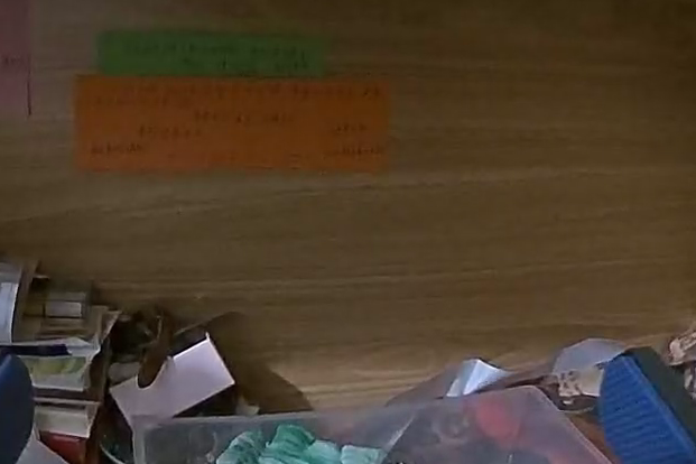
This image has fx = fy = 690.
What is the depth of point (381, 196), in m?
0.475
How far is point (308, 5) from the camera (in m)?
0.433
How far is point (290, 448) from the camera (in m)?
0.320
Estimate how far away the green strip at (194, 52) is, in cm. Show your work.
Physical size ≈ 14.5 cm
Endpoints: (98, 51), (324, 55)
Size in pixels = sqrt((324 - 98)^2 + (55 - 51)^2) = 226 px
Distance = focal length * physical size / size in pixels = 690 * 14.5 / 226 = 44.3 cm
